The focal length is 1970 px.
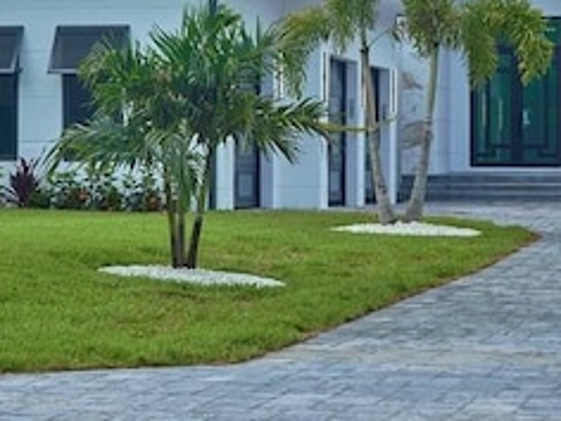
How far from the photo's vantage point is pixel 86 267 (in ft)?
55.6

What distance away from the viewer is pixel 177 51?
1706cm

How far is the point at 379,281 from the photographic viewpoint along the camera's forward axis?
17.6m

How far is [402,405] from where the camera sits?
10.4 m

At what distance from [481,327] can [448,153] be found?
76.2 feet

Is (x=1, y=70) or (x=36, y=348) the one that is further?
(x=1, y=70)

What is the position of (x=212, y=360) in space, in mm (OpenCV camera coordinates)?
(-433, 956, 12667)

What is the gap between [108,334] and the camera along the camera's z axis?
13.6 m

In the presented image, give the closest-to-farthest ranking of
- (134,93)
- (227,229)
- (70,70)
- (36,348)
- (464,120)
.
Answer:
1. (36,348)
2. (134,93)
3. (227,229)
4. (70,70)
5. (464,120)

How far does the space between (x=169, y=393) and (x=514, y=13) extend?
47.4ft

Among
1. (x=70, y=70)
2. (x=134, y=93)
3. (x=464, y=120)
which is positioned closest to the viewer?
(x=134, y=93)

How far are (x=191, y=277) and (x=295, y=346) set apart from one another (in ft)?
9.83

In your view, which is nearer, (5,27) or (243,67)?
(243,67)

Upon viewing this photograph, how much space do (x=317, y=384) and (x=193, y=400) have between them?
957mm

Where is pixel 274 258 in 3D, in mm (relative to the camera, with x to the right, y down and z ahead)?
(-57, 457, 19043)

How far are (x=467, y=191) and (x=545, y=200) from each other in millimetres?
1506

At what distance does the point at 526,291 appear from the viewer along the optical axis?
17.5m

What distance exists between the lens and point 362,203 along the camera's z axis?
33567 millimetres

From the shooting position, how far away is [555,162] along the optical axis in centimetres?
3733

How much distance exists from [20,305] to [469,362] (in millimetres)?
3817

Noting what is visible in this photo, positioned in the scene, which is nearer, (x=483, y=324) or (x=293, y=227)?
(x=483, y=324)

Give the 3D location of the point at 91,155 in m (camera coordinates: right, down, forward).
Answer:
(-1.60, -0.46, 16.67)

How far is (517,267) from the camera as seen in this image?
20218mm
